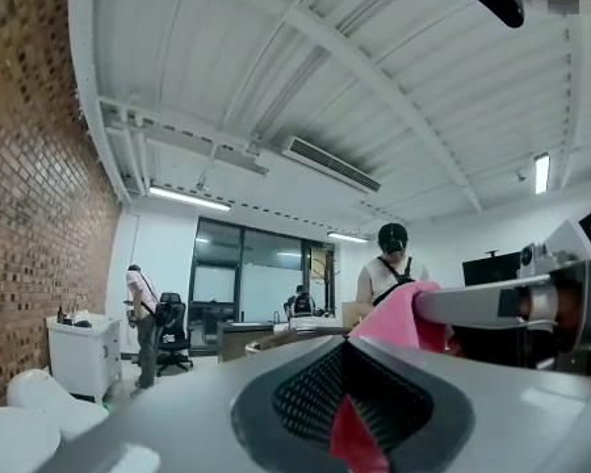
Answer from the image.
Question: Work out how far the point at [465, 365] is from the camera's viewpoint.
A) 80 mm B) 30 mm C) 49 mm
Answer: C

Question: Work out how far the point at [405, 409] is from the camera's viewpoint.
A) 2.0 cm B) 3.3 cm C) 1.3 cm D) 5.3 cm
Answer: D

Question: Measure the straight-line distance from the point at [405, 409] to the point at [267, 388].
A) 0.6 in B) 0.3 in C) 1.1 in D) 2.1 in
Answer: D

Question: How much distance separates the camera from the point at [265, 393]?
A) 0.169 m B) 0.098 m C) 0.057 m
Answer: C

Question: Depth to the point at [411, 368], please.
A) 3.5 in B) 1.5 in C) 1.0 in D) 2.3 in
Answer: D

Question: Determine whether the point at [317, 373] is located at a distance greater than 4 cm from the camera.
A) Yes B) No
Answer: A

